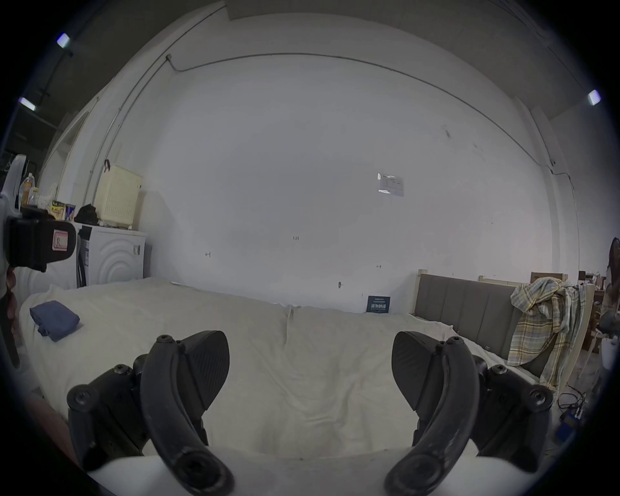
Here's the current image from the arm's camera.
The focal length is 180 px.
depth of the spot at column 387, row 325 ~0.91 metres
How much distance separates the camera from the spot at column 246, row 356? ~0.48 metres
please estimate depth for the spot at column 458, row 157 ~1.32 metres
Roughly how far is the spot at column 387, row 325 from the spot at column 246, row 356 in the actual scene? ~0.76 metres
